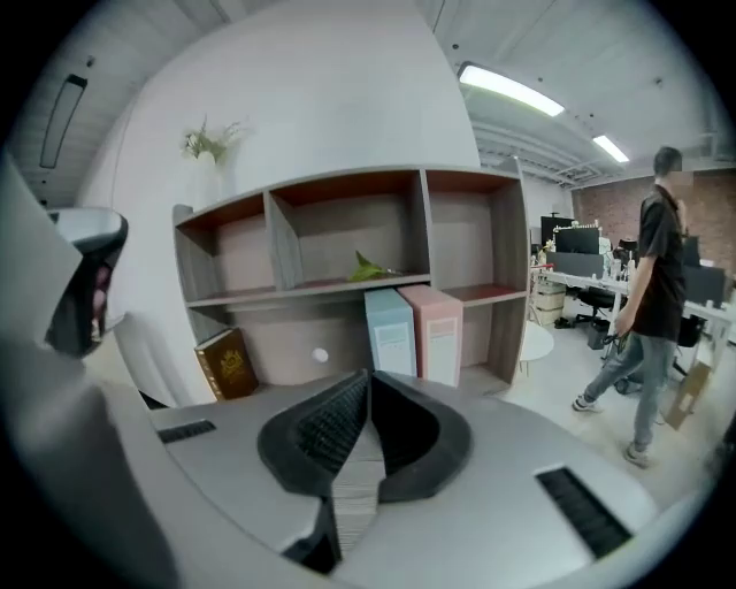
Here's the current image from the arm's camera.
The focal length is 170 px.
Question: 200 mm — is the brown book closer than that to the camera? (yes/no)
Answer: No.

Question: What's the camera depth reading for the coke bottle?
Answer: I can't see the coke bottle here.

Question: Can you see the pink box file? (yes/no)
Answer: Yes.

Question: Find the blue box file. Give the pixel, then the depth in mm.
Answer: (391, 333), 202 mm

